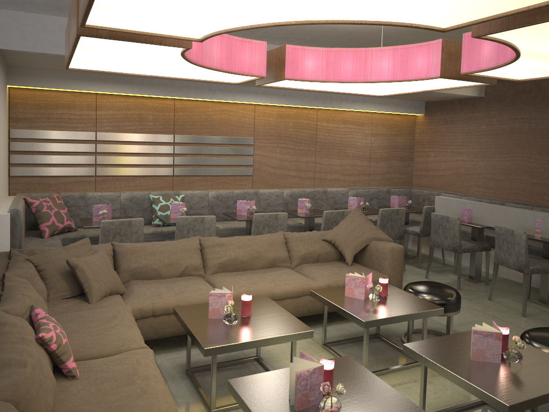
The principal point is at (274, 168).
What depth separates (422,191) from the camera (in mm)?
7142

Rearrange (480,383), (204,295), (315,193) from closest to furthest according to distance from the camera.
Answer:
1. (480,383)
2. (204,295)
3. (315,193)

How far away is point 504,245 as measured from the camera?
4479mm

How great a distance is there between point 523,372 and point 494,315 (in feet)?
6.89

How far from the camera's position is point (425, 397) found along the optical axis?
2564 mm

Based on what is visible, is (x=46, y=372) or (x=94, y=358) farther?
(x=94, y=358)

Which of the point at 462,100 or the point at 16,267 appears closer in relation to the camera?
the point at 16,267

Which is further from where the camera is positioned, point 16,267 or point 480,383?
point 16,267

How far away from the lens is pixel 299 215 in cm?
541

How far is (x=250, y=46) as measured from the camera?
2941 millimetres

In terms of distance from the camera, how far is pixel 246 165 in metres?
6.30

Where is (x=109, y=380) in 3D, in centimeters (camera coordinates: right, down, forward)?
(-75, 96, 215)

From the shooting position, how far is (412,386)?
2949 millimetres

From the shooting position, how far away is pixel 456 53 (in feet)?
9.21

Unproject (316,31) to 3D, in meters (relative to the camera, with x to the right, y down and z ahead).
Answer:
(0.38, -1.24, 4.32)

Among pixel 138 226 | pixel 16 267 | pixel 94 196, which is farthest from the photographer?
pixel 94 196

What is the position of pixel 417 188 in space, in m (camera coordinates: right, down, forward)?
(2.19, 0.30, 7.27)

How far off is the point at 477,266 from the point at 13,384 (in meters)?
4.94

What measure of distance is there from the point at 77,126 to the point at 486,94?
5169 mm

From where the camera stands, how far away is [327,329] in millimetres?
3804

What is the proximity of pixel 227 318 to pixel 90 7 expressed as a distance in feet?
6.27

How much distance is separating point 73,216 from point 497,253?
14.6 ft

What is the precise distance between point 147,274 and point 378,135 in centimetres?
461
